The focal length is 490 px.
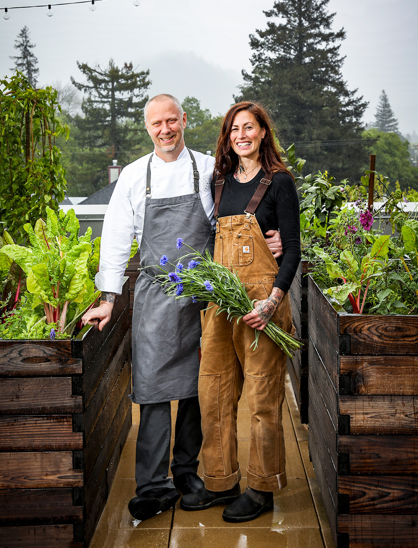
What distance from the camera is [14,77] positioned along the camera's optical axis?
2.62m

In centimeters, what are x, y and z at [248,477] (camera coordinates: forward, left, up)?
(190, -15, -78)

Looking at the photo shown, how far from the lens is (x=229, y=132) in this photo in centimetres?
187

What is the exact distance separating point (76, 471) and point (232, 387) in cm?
64

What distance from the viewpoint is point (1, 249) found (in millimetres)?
1762

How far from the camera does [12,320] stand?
68.4 inches

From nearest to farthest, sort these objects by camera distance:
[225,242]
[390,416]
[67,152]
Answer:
[390,416] → [225,242] → [67,152]

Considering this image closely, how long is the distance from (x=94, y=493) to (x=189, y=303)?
77 centimetres

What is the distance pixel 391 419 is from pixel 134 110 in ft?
12.5

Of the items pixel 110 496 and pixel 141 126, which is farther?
pixel 141 126

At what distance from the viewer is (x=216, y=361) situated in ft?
6.17

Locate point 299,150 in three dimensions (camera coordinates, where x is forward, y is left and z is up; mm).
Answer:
(4801, -878, 1197)

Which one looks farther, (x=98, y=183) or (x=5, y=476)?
(x=98, y=183)

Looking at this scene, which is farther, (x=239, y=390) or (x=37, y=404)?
(x=239, y=390)

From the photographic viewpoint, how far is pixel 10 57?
4621 millimetres

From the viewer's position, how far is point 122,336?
7.81 feet

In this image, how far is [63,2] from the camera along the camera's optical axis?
172 inches

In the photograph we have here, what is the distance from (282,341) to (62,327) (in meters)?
0.78

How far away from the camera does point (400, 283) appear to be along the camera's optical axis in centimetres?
170

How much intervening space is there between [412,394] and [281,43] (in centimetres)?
406

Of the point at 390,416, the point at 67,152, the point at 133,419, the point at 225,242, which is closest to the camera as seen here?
the point at 390,416

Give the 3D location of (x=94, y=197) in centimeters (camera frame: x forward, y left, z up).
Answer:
(482, 112, 74)

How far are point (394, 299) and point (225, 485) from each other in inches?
38.4
